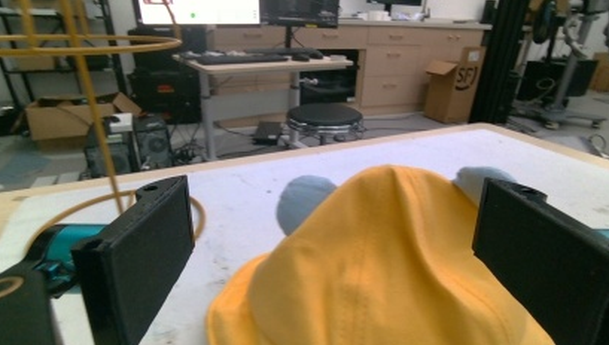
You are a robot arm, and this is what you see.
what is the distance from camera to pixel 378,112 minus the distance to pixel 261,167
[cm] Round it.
265 cm.
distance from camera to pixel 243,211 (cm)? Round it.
37 cm.
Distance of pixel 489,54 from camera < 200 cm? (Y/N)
Y.
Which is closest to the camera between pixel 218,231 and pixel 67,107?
Pixel 218,231.
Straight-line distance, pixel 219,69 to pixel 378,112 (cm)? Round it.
207 cm.
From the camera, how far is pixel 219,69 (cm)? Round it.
137 cm.
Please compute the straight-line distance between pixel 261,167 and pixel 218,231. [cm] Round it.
16 cm.
